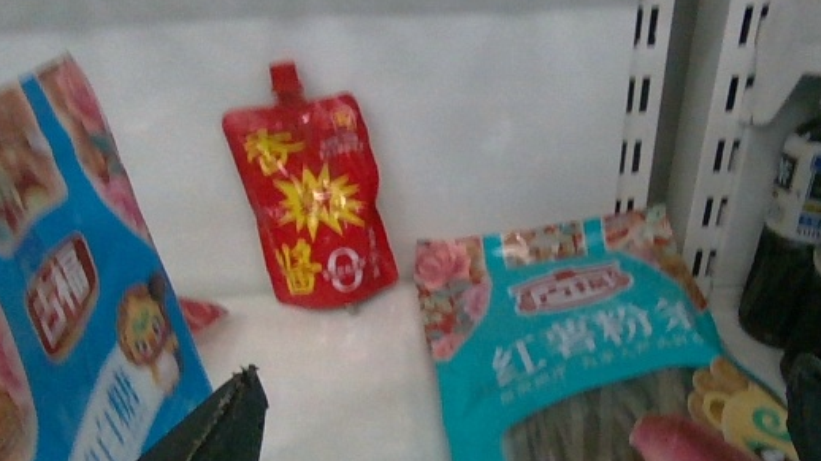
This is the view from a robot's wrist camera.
- tip-to-teal sweet-potato noodle packet offset: Right 0.065 m, down 0.161 m, forward 0.160 m.
- the red spouted pouch left or right of hand: Left.
- required lateral move for the blue snack bag: Left.
